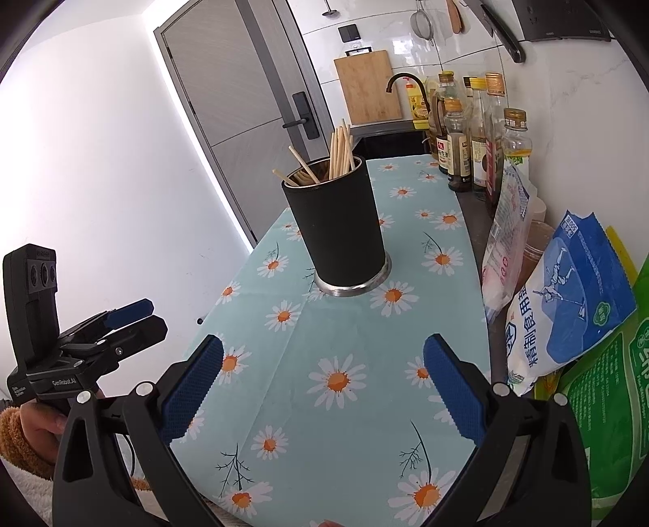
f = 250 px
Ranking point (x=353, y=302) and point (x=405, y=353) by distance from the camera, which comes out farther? Point (x=353, y=302).
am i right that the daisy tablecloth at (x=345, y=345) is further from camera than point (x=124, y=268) Nope.
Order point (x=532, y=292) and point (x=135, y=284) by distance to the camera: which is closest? Point (x=532, y=292).
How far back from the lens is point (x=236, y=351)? 32.2 centimeters.
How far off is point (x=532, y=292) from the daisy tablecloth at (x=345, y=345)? 21.4 centimeters.
